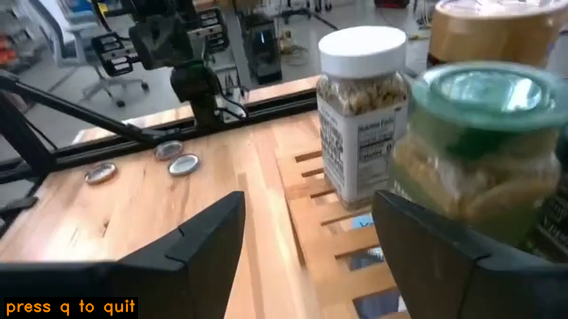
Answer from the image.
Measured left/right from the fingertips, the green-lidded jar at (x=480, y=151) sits 4.9 centimetres to the right.
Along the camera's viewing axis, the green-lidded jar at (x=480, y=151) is 8.6 centimetres out.
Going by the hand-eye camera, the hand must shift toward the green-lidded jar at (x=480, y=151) up.
